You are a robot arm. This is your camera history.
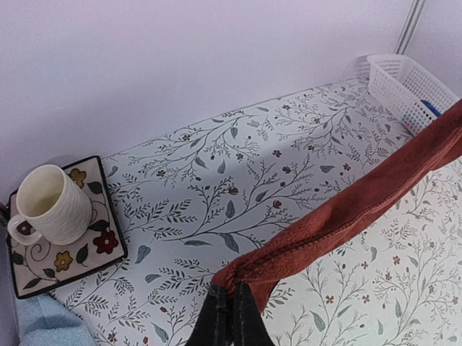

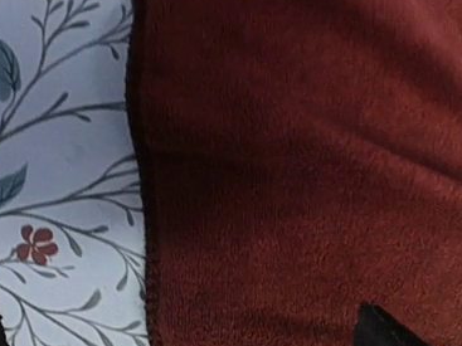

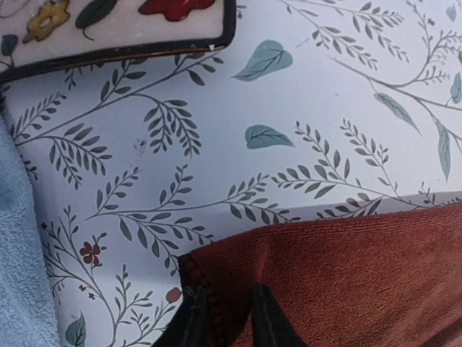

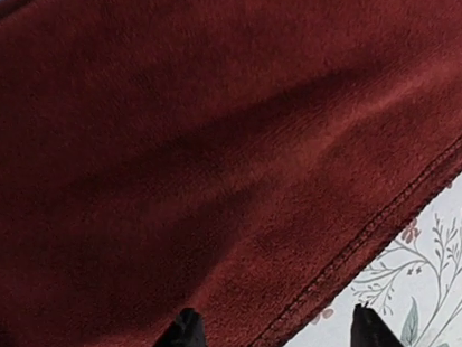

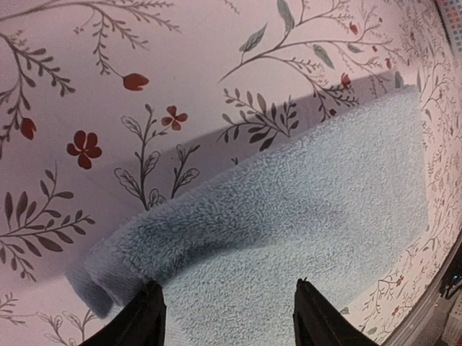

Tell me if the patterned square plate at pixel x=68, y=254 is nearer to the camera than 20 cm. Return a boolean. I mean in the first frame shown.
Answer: false
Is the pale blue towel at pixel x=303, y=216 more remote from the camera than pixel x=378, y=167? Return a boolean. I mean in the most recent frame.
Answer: false
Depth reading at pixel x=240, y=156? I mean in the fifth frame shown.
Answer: 13.2 cm
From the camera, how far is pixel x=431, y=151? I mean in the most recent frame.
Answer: 23.9 cm
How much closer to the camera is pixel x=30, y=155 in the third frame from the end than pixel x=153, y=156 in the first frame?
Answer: 32.8 cm
